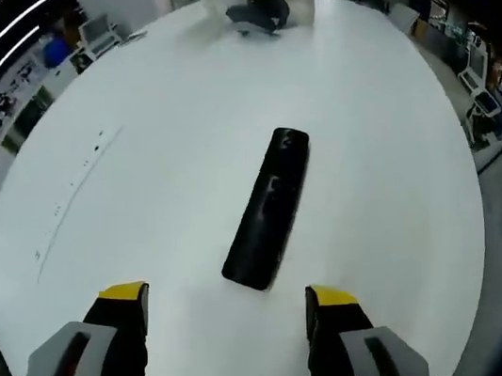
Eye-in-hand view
### Is the remote small enough across to fit a 2.4 centimeters opening? Format: JSON
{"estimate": false}

### how far is it the table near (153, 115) to the remote near (268, 208)
Measure in centimeters. Format: JSON
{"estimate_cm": 22}

### Quick one: the table or the remote, which is farther out from the camera? Format: JSON
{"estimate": "table"}

